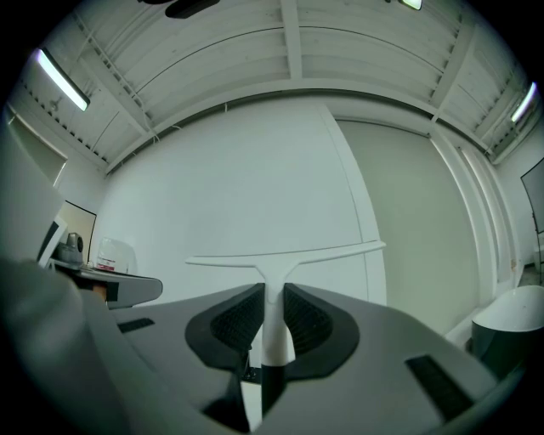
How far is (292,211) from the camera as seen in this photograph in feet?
1.899

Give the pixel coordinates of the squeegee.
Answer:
(276,265)

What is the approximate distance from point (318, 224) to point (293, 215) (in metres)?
0.116

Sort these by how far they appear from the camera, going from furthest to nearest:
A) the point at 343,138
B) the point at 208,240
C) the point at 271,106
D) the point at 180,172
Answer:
the point at 271,106, the point at 180,172, the point at 343,138, the point at 208,240

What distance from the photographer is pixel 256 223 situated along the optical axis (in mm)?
587

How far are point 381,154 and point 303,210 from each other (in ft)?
2.943

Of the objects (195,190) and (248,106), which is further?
(248,106)

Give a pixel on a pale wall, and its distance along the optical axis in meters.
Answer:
(238,178), 0.703 meters

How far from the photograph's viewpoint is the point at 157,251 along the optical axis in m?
0.627

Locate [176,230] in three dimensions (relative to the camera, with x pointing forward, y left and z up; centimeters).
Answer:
(65.4, 57.6, -7.6)

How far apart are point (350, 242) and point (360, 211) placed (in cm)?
15.6

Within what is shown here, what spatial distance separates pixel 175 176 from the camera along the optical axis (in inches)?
33.38

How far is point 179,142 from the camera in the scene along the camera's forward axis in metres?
1.070

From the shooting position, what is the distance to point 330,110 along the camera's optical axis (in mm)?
970

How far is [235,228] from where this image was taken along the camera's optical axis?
59.4cm

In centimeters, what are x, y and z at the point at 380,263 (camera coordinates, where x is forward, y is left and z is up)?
(42.5, -44.5, -19.1)

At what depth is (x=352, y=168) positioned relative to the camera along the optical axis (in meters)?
0.609

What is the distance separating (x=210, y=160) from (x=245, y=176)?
1.189 feet

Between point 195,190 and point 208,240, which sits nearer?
point 208,240
